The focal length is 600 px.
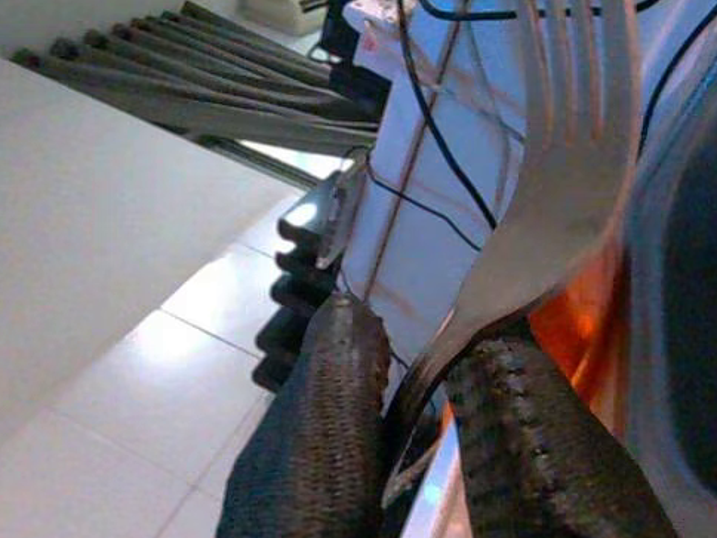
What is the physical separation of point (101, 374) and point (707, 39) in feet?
3.282

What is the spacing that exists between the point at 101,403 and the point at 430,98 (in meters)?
0.777

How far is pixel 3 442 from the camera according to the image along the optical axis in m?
0.929

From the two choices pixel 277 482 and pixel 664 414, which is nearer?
pixel 277 482

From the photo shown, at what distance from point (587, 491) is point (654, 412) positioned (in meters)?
0.233

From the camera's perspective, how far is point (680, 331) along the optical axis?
0.308m

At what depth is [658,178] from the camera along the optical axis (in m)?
0.430

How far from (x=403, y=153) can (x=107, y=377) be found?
0.726 metres

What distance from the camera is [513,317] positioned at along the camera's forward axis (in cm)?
8.6

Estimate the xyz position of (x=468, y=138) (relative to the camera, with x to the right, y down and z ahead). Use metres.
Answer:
(0.102, -0.121, 0.549)

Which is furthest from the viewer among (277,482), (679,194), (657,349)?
(679,194)

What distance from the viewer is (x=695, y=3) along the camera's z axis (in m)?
0.441

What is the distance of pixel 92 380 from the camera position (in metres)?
1.032

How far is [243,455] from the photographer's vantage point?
6.9 cm

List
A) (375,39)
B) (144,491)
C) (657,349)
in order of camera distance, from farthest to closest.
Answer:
1. (144,491)
2. (375,39)
3. (657,349)

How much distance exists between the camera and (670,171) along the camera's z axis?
1.356 feet

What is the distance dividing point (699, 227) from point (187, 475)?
32.54 inches

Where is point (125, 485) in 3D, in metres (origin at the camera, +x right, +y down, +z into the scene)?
(-0.356, 0.331, 0.912)

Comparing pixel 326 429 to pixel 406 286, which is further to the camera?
pixel 406 286

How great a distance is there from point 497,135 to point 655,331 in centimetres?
27.2

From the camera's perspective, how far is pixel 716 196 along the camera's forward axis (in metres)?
0.383

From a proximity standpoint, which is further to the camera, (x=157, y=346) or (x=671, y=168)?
(x=157, y=346)

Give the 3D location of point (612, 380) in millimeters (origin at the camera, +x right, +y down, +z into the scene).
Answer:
(145, 63, 333)
